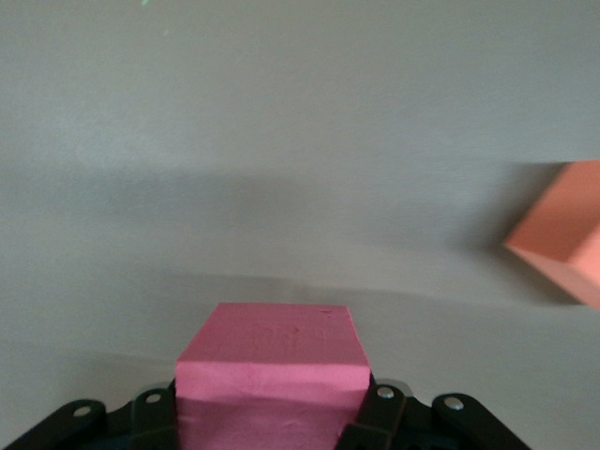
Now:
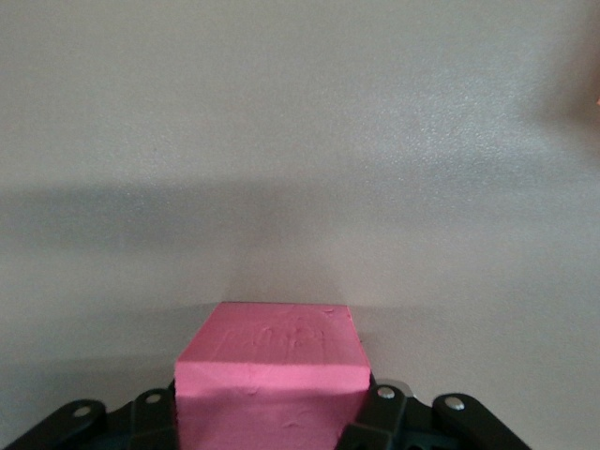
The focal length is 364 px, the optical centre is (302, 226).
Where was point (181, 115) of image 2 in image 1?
[214, 200]
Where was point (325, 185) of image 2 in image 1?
[306, 265]
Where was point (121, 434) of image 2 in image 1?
on the gripper
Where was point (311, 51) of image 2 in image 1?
[312, 172]
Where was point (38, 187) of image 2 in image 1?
[107, 229]
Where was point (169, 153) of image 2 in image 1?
[201, 223]
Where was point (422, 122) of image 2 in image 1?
[382, 234]
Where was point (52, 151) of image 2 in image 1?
[122, 207]
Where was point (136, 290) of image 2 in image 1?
[161, 313]
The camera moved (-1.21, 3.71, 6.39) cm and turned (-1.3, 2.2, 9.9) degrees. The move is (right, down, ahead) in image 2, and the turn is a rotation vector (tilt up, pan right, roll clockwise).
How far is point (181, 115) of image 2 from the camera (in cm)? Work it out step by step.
Match in image 1: (214, 200)
Lens distortion: small
Without the rotation = (214, 200) rotated by (1.3, -2.2, -9.9) degrees = (195, 208)
Parallax in y = 208 - 115 = 93 px
Pixels from centre = 208 - 226 = -18 px
Depth = (focal length * move down - pixels from centre * move ahead) / parallax = (364 * 3.71 - (-18) * 6.39) / 93 = (1350.44 - (-115.02)) / 93 = 1465.46 / 93 = 15.8 cm
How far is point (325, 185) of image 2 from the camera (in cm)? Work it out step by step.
Match in image 1: (306, 265)
Lens distortion: small
Without the rotation = (306, 265) rotated by (1.3, -2.2, -9.9) degrees = (298, 257)
Parallax in y = 257 - 185 = 72 px
Pixels from centre = 257 - 226 = 31 px
Depth = (focal length * move down - pixels from centre * move ahead) / parallax = (364 * 3.71 - 31 * 6.39) / 72 = (1350.44 - 198.09) / 72 = 1152.35 / 72 = 16.0 cm
